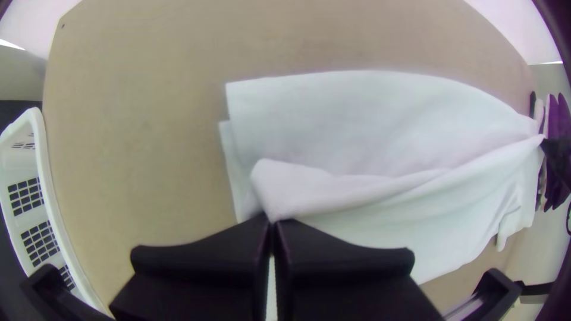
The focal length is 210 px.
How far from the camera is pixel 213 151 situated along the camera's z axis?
0.451 feet

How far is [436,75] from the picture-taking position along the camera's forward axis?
135 millimetres

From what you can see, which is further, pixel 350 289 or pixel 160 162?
pixel 160 162

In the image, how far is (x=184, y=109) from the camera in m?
0.13

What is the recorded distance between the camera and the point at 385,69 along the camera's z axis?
13.3 centimetres

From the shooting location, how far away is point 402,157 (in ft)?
0.45

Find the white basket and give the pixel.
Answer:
(47,172)

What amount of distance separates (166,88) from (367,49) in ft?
0.52

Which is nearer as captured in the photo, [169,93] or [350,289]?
[350,289]

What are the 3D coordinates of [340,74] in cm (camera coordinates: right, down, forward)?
(4.6, -6.1, 12.3)

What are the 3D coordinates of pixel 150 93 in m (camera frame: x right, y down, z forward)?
(-0.091, -0.054, 0.129)

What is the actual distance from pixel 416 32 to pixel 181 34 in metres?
0.21

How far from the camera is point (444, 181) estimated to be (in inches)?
5.32

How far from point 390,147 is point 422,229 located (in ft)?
0.31

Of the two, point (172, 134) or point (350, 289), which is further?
point (172, 134)

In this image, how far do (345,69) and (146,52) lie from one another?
0.16 meters

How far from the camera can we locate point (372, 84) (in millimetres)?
125

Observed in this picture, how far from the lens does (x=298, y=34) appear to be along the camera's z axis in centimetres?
12.7
